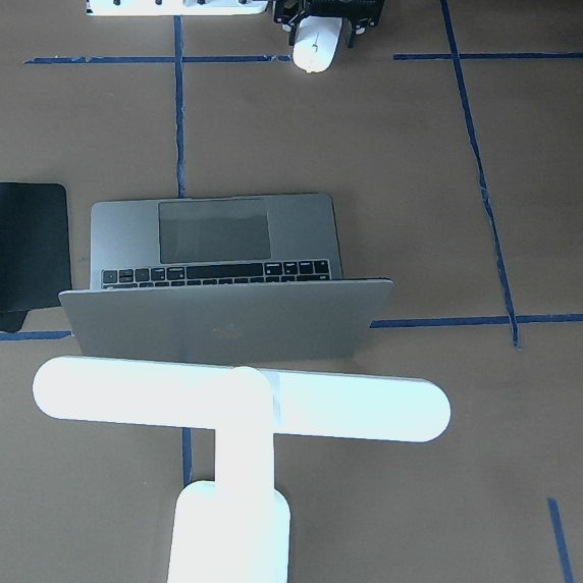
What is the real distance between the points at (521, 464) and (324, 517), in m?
0.231
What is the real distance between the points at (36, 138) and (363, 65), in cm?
46.9
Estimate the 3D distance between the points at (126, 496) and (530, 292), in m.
0.544
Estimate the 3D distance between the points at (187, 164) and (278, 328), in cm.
30.1
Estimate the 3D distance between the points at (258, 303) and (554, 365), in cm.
41.6
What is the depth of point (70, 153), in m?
0.928
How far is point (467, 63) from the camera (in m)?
1.016
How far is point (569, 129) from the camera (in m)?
0.976
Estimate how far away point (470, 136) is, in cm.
96.7
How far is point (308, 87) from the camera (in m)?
0.989
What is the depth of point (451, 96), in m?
0.997
